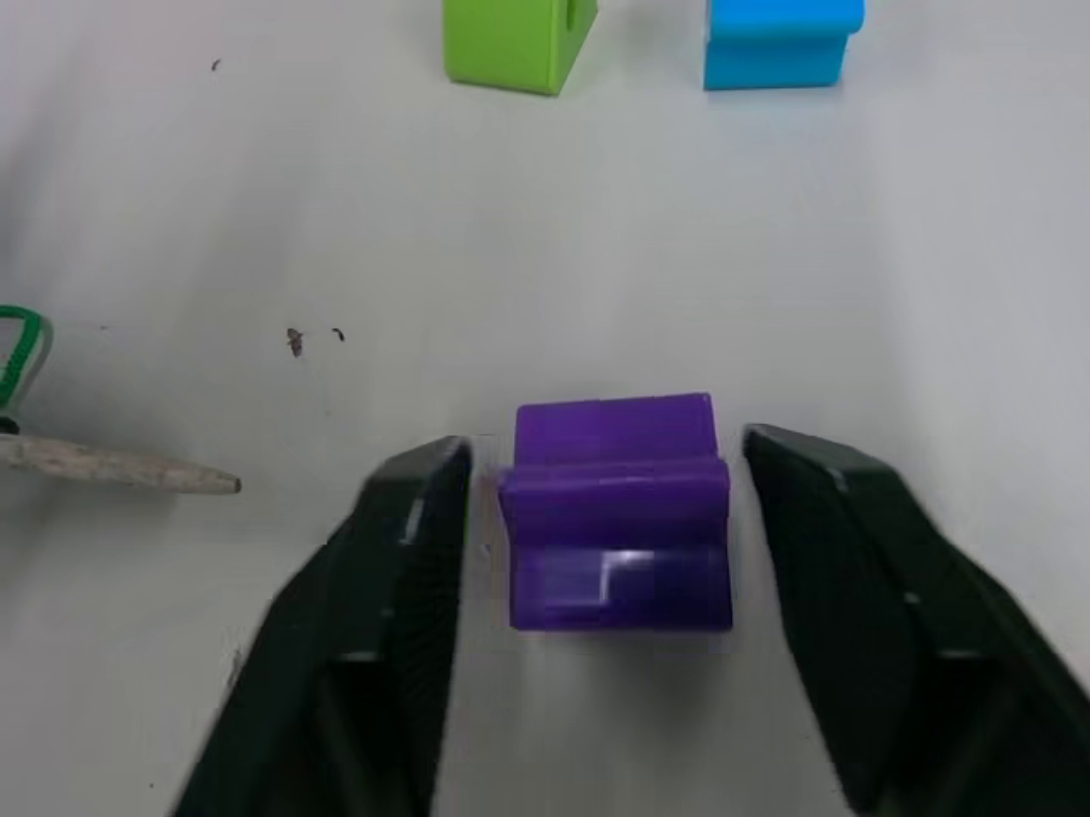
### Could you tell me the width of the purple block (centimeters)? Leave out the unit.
3.2

